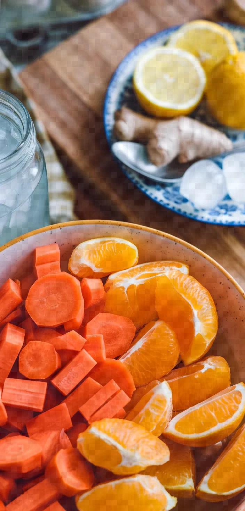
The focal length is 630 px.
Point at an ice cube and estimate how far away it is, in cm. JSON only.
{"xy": [203, 184], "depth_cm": 54.1}
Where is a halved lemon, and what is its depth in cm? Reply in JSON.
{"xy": [168, 82], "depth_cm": 58.2}
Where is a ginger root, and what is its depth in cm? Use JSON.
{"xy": [171, 137], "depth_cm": 54.9}
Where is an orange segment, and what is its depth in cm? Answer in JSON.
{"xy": [121, 446], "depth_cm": 37.2}
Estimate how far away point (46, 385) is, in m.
0.407
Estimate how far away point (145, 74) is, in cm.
58.5
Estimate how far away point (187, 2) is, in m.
0.673
